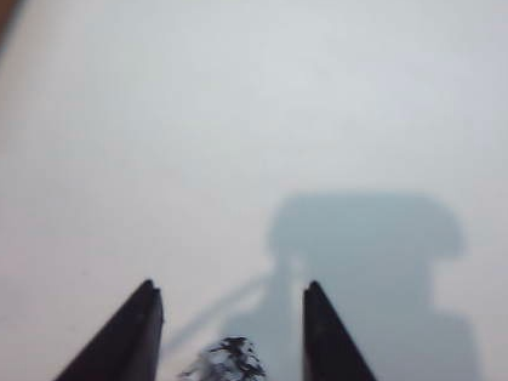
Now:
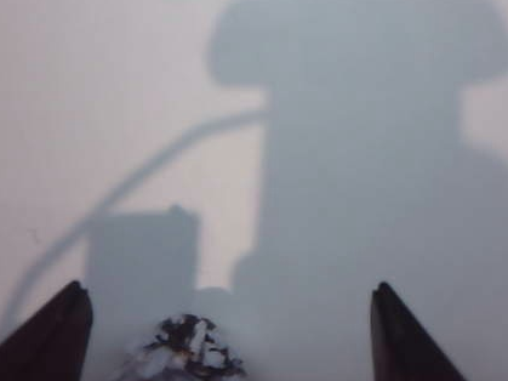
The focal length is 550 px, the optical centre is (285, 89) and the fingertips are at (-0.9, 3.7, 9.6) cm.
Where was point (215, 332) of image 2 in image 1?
[254, 348]
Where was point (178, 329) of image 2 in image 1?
[234, 340]
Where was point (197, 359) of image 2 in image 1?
[243, 359]
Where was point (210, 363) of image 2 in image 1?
[250, 363]
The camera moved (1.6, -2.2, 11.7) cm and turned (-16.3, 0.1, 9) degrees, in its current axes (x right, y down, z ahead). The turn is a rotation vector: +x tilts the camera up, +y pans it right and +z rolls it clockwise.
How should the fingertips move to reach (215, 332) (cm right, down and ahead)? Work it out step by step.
Match in image 1: (254, 348)
Lens distortion: small
Corrected for the turn = (254, 348) rotated by (16.3, -0.1, -9) degrees = (281, 177)
Parallax in y = 177 - 332 = -155 px
Pixels from centre = 177 - 89 = 88 px
Depth = (focal length * move down - pixels from centre * move ahead) / parallax = (550 * (-2.2) - 88 * 11.7) / (-155) = (-1210 - 1029.6) / (-155) = -2239.6 / (-155) = 14.4 cm
Right of the camera = (x - centre x) * depth / focal length = (215 - 285) * 14.4 / 550 = -1.8 cm
Down from the camera = (y - centre y) * depth / focal length = (332 - 89) * 14.4 / 550 = 6.4 cm
Offset = (right, down, depth) - fingertips = (-1.8, 6.4, 14.4) - (-0.9, 3.7, 9.6) = (-0.9, 2.7, 4.8) cm
Would the fingertips close on that exact spot? no
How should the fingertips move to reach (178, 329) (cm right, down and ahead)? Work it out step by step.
Match in image 1: (234, 340)
Lens distortion: small
Corrected for the turn = (234, 340) rotated by (16.3, -0.1, -9) degrees = (262, 174)
Parallax in y = 174 - 329 = -155 px
Pixels from centre = 174 - 89 = 85 px
Depth = (focal length * move down - pixels from centre * move ahead) / parallax = (550 * (-2.2) - 85 * 11.7) / (-155) = (-1210 - 994.5) / (-155) = -2204.5 / (-155) = 14.2 cm
Right of the camera = (x - centre x) * depth / focal length = (178 - 285) * 14.2 / 550 = -2.8 cm
Down from the camera = (y - centre y) * depth / focal length = (329 - 89) * 14.2 / 550 = 6.2 cm
Offset = (right, down, depth) - fingertips = (-2.8, 6.2, 14.2) - (-0.9, 3.7, 9.6) = (-1.9, 2.5, 4.6) cm
Would the fingertips close on that exact spot? no
